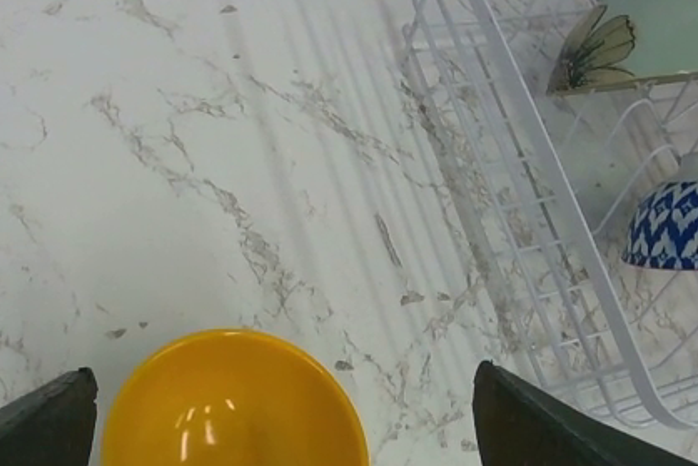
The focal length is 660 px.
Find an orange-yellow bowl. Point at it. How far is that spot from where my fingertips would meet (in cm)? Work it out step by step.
Where the fingertips would meet: at (282, 383), depth: about 14.9 cm
Orange-yellow bowl: at (237, 461), depth: about 30.8 cm
Forward = object depth - fingertip depth = 30.8 - 14.9 = 15.9 cm
Right of the fingertips: about -2.3 cm
Down from the fingertips: about 5.7 cm
Straight-line distance = sqrt(forward^2 + right^2 + down^2) = sqrt(15.9^2 + (-2.3)^2 + 5.7^2) = 17.0 cm
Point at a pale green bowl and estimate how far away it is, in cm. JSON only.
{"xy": [660, 24], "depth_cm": 35.3}
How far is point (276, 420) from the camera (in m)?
0.309
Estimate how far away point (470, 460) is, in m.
0.370
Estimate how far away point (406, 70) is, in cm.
45.1
